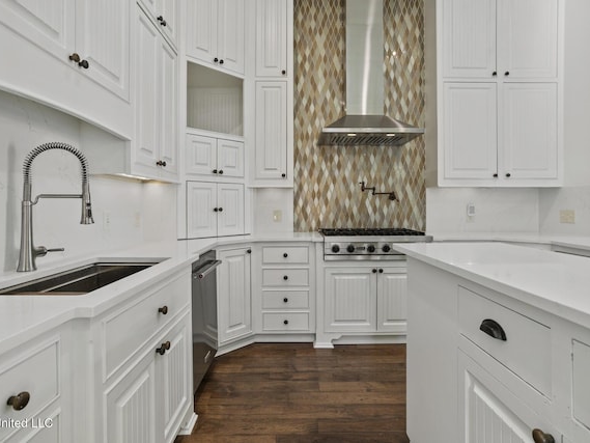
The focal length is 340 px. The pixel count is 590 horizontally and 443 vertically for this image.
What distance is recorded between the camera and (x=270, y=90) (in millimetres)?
3161

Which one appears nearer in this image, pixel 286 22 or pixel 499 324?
pixel 499 324

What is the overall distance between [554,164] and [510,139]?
465 mm

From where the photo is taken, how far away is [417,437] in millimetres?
1483

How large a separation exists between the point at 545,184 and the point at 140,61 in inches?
138

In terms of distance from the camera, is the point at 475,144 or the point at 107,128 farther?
the point at 475,144

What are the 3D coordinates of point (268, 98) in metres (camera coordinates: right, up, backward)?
(-0.25, 1.16, -3.17)

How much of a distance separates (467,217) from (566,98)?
1354 mm

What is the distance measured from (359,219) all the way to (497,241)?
1278mm

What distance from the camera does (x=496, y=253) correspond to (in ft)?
4.58

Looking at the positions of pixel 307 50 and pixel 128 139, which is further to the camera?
pixel 307 50

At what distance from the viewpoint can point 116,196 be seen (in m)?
2.16

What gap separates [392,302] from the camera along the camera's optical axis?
9.68 feet

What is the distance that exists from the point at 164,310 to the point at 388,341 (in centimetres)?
222

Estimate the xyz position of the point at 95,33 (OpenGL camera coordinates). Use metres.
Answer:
(-0.84, 0.80, -1.42)

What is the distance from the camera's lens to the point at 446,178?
10.4 feet

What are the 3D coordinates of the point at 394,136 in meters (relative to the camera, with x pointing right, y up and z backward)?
(0.94, 0.80, -3.18)

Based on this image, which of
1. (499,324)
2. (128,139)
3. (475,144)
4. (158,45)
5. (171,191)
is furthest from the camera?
(475,144)

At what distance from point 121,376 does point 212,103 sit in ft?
9.16

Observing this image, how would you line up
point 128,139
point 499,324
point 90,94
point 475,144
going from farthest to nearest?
point 475,144 > point 128,139 > point 90,94 > point 499,324

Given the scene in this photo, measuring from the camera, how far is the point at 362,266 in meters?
2.95

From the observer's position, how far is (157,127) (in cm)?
214

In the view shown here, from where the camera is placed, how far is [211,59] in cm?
282
